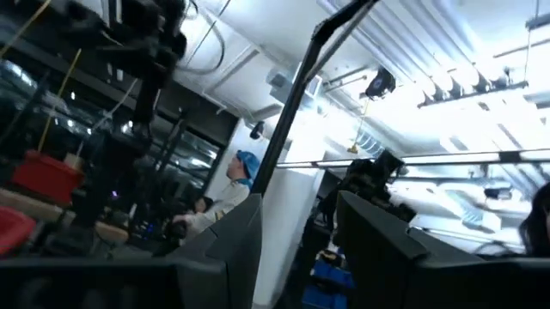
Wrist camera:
Which sits in front relative to the camera, the point at <433, 25> or the point at <363, 71>?
the point at <433, 25>
By what amount is the point at <347, 99> deeper than the point at <473, 13>?
5.2 feet
In this picture, how far from the camera is the point at <419, 43>?
6.8 feet
Depth of the point at <449, 76> from the viewer?
7.2 feet
Estimate the camera's range to the point at <296, 155>.
14.7 feet
